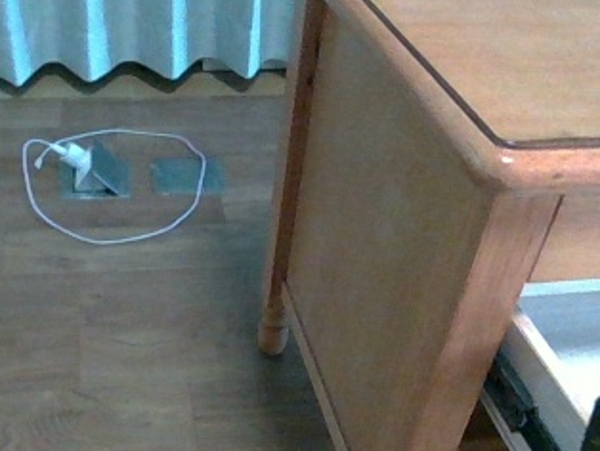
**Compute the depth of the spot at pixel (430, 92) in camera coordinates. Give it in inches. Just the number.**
16.8

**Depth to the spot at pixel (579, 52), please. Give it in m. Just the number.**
0.480

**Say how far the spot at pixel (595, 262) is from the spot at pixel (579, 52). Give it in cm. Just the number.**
12.6

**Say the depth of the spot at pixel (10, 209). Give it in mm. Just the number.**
1146

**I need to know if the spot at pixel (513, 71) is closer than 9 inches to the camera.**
No.

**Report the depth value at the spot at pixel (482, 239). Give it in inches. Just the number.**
16.2

